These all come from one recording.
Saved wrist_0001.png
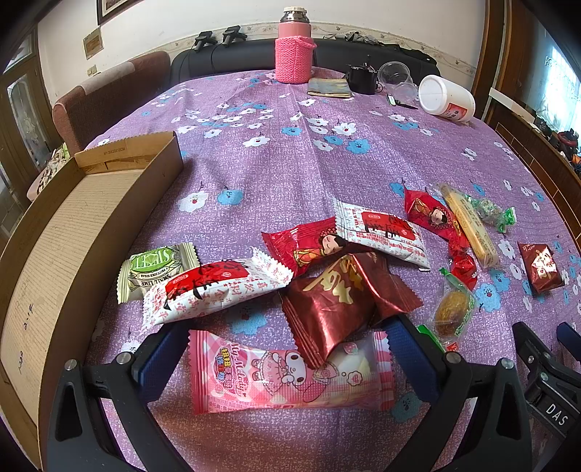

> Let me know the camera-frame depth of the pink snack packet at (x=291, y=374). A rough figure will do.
4 in
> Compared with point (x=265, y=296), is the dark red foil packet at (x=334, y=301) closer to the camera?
yes
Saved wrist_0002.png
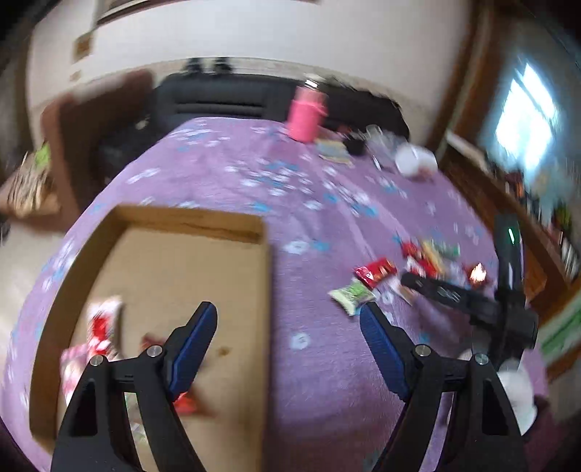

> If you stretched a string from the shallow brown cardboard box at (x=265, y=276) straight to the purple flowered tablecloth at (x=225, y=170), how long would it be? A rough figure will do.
10 in
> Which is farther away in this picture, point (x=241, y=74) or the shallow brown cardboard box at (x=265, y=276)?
point (x=241, y=74)
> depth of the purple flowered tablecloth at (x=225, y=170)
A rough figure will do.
15 in
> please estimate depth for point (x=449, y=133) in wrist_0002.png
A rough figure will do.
42 in
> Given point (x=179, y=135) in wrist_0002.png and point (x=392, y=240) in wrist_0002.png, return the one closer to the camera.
point (x=392, y=240) in wrist_0002.png
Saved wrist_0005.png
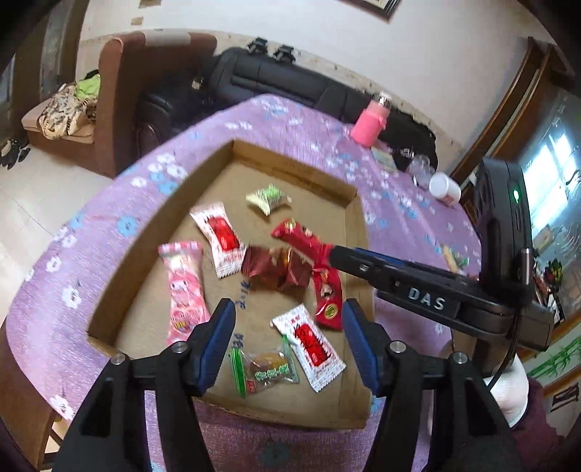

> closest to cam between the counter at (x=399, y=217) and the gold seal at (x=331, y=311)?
the gold seal
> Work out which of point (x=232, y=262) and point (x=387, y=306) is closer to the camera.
point (x=232, y=262)
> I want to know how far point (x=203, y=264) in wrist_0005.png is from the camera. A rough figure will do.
8 in
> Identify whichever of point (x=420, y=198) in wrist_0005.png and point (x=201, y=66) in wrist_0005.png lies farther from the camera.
point (x=201, y=66) in wrist_0005.png
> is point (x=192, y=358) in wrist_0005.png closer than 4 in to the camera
yes
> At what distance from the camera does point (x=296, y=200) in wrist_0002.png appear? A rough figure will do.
14 in
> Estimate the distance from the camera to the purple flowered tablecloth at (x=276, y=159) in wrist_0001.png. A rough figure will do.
8 in
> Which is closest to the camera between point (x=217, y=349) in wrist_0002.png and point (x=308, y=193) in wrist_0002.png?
point (x=217, y=349) in wrist_0002.png
